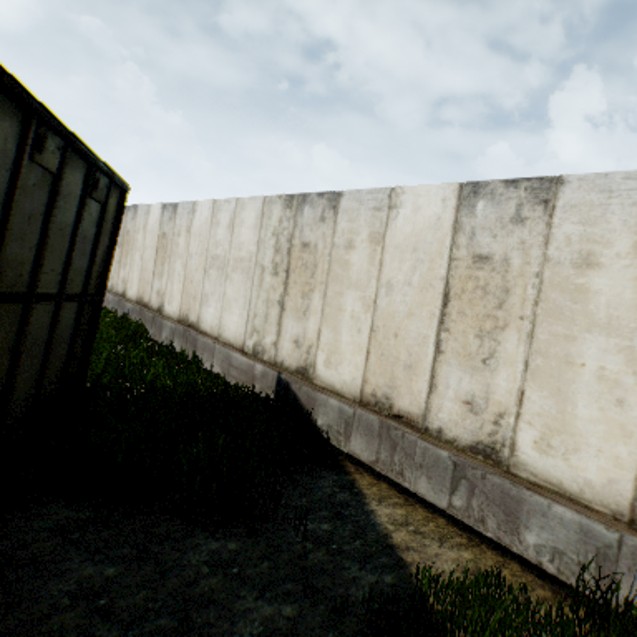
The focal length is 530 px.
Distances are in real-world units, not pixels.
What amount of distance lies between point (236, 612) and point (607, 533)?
3.02 metres

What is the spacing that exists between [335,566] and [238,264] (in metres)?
7.06

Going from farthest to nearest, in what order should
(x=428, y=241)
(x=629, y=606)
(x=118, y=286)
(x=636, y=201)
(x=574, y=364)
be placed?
(x=118, y=286) > (x=428, y=241) > (x=574, y=364) > (x=636, y=201) > (x=629, y=606)

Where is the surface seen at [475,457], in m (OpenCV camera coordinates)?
(1.67, 1.46, 5.48)

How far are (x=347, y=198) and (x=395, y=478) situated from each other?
399cm

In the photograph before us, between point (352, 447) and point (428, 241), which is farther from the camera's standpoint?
point (352, 447)

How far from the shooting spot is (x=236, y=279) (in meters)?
10.7

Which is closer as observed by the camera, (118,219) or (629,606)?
(629,606)

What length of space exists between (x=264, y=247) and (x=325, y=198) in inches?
78.8

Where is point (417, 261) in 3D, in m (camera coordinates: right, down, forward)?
(1.23, -0.71, 6.45)

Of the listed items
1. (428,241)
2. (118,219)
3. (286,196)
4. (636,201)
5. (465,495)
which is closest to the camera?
(636,201)

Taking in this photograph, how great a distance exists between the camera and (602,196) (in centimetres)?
449

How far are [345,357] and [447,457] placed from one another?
226 centimetres

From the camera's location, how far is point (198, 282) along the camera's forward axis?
40.7ft

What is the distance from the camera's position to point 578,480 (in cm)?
451

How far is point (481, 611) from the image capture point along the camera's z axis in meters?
3.88

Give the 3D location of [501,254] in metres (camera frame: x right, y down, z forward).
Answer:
(1.93, -0.67, 5.38)

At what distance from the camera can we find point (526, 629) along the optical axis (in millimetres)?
4031

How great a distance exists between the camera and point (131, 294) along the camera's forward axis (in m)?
16.8

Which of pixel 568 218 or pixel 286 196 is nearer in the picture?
pixel 568 218

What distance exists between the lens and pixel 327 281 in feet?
26.4

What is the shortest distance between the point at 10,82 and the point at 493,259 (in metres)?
4.43

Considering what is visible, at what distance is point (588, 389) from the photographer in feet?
14.7
